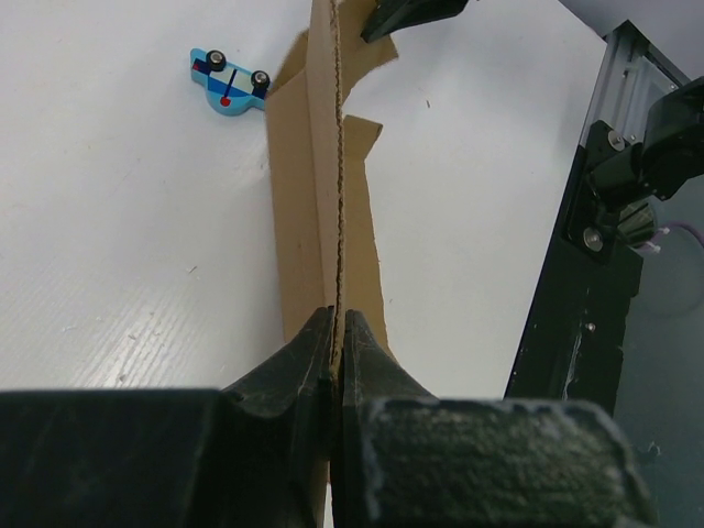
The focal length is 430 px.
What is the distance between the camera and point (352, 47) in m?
0.304

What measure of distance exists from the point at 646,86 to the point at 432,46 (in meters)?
0.381

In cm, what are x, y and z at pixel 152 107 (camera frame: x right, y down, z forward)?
(-16.7, -13.2, 34.9)

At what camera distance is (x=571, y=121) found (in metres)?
0.553

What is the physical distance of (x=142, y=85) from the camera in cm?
35.1

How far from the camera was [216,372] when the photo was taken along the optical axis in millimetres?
320

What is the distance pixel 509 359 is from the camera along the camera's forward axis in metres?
0.426

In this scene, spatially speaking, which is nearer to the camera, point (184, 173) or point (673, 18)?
point (184, 173)

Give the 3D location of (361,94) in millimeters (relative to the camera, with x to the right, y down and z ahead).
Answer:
(5, -176, 434)

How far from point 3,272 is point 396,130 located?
1.143 feet

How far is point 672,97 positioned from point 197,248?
1.585 ft

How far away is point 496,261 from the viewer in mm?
449

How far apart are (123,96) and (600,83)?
60.3 centimetres

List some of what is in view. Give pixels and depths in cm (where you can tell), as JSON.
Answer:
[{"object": "blue toy car", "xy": [229, 80], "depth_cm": 36.1}, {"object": "cardboard", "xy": [321, 210]}]

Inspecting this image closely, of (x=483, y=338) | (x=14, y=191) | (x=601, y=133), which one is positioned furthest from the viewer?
(x=601, y=133)

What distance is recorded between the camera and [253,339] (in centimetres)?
33.6

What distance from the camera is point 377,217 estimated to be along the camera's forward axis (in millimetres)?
406

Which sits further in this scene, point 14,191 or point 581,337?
point 581,337
